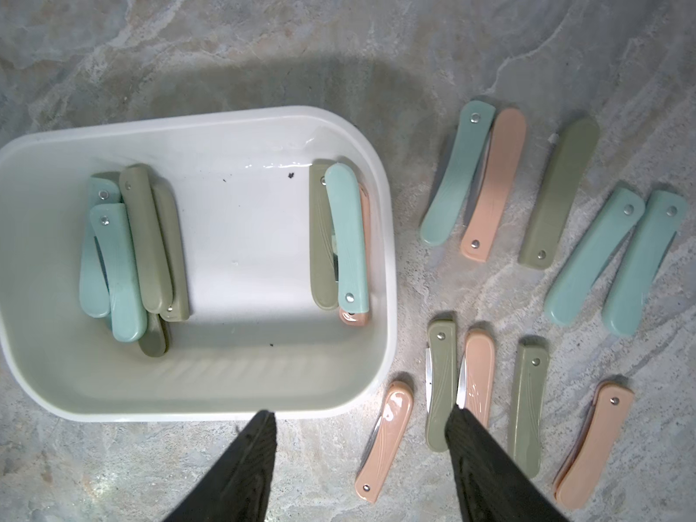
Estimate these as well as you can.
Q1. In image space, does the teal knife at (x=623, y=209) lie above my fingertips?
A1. Yes.

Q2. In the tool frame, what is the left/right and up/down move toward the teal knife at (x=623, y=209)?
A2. To line the gripper up with the teal knife at (x=623, y=209) in its own frame, it should move 18.4cm to the right and 2.5cm up.

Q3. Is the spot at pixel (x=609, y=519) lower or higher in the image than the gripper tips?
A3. The spot at pixel (x=609, y=519) is lower in the image.

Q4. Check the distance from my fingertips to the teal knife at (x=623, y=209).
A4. The distance from the fingertips to the teal knife at (x=623, y=209) is 22.9cm.

